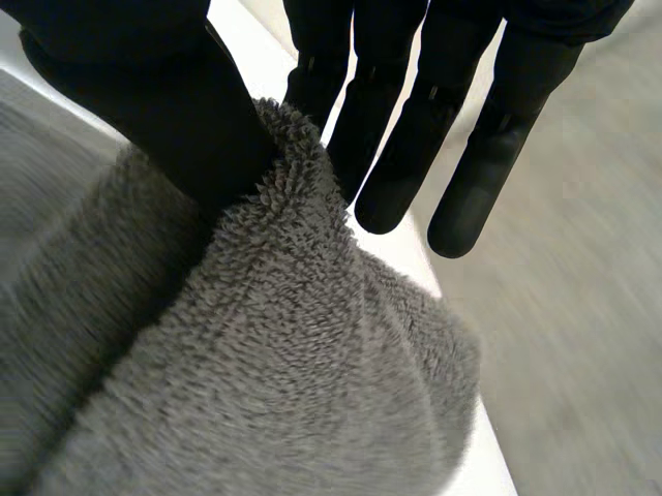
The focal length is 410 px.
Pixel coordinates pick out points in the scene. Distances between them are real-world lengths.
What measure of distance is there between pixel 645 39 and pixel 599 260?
39.5 centimetres

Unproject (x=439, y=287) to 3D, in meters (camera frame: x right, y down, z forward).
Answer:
(0.208, 0.081, 0.761)

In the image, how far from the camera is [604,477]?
0.538 meters

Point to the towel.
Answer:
(290, 382)

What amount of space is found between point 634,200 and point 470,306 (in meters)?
0.297

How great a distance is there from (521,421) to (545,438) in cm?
3.7

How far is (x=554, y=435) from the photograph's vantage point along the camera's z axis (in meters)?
0.583

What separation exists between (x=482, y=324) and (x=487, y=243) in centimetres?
14.7

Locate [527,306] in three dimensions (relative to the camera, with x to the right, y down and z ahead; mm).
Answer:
(325, 101, 660)

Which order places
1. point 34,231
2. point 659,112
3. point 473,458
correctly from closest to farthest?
1. point 34,231
2. point 473,458
3. point 659,112

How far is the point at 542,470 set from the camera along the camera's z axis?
57.8 cm

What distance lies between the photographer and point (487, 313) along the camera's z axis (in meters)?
0.693

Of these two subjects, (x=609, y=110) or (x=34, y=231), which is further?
(x=609, y=110)

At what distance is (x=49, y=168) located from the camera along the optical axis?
8.57 inches

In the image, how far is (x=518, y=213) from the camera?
71.6 centimetres

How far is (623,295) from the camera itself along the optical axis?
589 millimetres

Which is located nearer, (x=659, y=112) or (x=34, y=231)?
(x=34, y=231)

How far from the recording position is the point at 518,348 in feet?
2.123
